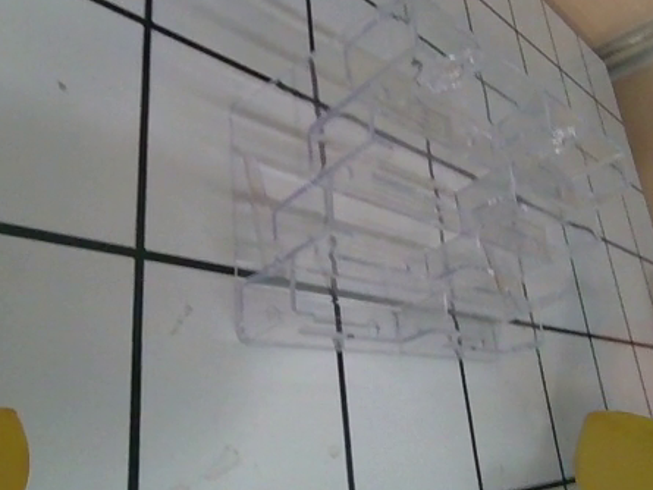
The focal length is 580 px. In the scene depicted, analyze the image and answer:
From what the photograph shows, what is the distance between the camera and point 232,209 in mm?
237

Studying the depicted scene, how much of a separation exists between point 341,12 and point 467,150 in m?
0.13

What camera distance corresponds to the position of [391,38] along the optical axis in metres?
0.38

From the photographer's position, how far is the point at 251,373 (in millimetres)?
221

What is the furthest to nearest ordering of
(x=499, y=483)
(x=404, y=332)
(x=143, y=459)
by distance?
(x=499, y=483), (x=404, y=332), (x=143, y=459)

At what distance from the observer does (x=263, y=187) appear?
0.832 ft

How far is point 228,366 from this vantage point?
0.21 metres

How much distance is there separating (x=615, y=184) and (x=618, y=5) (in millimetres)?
278

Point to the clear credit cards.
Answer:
(396,197)

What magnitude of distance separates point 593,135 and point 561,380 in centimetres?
33.5

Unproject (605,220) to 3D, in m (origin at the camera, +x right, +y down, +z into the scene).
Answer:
(0.280, -0.025, 0.599)

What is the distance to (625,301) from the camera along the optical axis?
0.57 meters

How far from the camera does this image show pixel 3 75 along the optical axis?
18.1cm

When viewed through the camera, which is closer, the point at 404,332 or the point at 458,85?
the point at 404,332

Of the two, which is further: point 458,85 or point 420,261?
point 458,85

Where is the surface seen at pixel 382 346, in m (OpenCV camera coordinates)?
(0.026, 0.049, 0.283)

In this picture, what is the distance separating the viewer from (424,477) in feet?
0.92

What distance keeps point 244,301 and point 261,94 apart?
0.10 m
